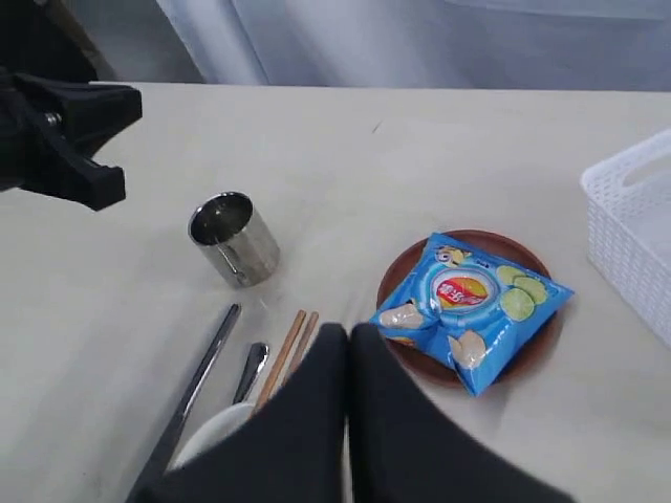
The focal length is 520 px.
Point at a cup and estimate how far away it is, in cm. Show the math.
Pixel: (229, 231)
Opposite edges: (208, 199), (259, 281)
Apparent size = √((259 − 208)² + (281 − 199)²) = 97 px
True size ≈ 10.0 cm
Depth = focal length × true size ÷ apparent size = 520 × 10.0 ÷ 97 = 53.6 cm
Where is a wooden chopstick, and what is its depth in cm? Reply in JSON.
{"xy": [287, 340], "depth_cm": 49.1}
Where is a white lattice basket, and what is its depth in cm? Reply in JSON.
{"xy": [630, 212], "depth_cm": 45.8}
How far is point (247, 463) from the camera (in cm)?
6.2
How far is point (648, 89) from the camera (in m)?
0.804
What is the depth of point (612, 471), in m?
0.359
